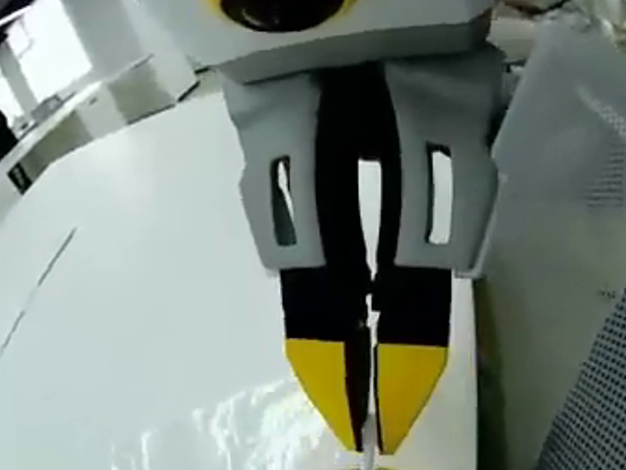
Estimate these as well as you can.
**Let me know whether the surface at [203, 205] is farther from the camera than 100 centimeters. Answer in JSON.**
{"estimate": false}

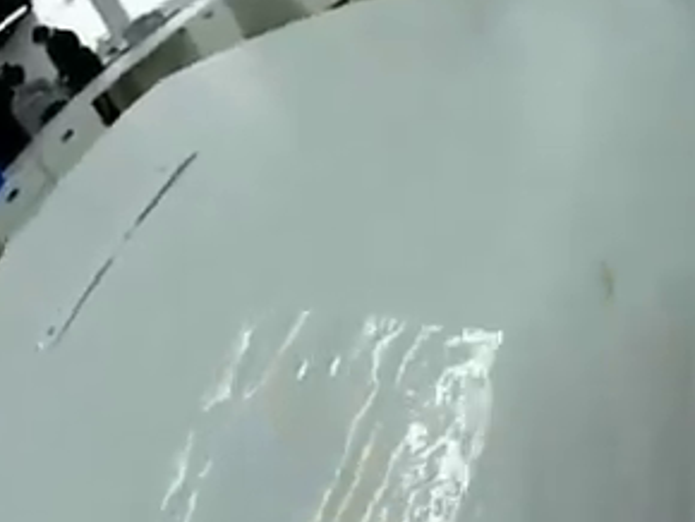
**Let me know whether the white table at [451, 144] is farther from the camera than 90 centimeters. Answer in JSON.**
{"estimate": false}

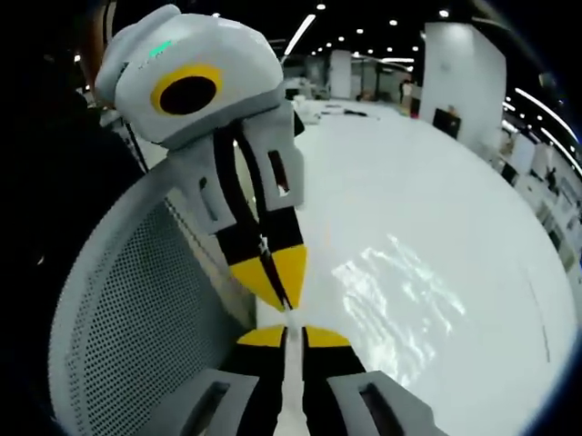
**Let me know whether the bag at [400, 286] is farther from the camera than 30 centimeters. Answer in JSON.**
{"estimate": false}

